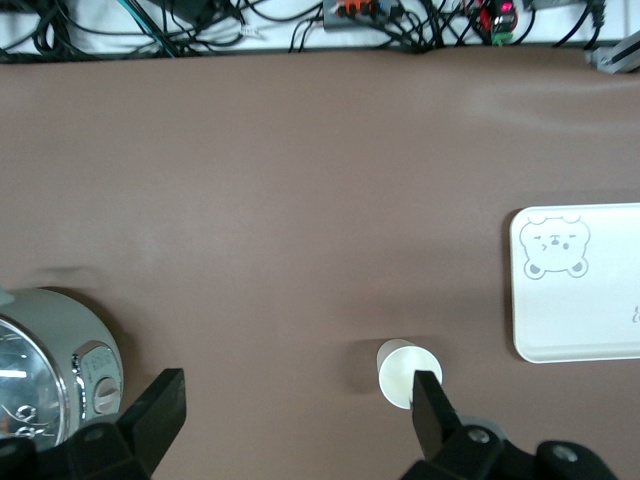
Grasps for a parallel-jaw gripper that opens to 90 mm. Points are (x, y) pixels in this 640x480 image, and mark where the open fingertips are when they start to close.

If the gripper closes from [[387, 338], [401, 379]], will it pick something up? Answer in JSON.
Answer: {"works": false, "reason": "finger_hits_object"}

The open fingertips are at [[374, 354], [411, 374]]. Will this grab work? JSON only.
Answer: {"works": true}

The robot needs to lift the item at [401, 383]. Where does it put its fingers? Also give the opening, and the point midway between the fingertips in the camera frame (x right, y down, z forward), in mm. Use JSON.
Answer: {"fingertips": [[374, 348], [413, 375]], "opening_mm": 61, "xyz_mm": [90, 151, 497]}

